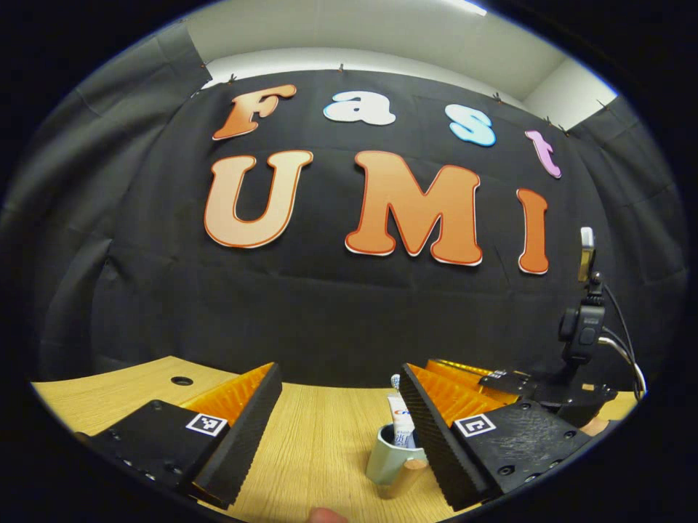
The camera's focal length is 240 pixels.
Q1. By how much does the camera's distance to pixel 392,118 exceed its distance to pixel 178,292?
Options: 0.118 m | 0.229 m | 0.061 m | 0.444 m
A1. 0.118 m

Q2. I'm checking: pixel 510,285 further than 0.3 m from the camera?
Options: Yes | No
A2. Yes

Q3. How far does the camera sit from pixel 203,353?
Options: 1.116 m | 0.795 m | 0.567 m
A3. 0.567 m

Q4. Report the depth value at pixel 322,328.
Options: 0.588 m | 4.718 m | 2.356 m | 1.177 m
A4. 0.588 m

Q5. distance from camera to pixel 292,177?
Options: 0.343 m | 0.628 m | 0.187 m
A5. 0.628 m

